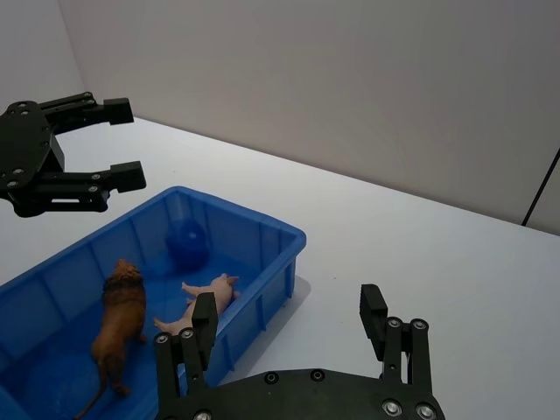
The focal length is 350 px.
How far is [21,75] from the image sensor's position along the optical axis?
72.8 cm

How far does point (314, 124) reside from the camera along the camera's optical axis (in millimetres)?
561

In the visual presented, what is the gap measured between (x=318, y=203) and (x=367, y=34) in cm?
23.6

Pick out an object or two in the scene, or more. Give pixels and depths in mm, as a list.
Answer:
- lion (119, 316): 277 mm

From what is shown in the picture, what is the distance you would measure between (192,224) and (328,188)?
9.27 inches

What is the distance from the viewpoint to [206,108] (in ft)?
2.19

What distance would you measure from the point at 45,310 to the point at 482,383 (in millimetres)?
377

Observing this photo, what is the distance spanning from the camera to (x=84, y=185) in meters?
0.21

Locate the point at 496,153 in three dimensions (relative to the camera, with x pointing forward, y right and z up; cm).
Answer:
(43.5, 27.8, 7.2)

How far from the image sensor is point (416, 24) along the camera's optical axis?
1.369ft

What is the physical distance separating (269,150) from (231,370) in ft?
1.40

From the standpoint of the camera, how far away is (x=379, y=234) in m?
0.44

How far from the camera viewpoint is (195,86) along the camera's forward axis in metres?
0.65

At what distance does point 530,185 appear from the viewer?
1.410 ft

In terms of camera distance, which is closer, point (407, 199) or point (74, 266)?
point (74, 266)

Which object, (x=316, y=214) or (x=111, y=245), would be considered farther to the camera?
(x=316, y=214)

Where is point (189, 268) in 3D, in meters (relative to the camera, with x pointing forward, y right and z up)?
(0.387, -0.100, -0.065)
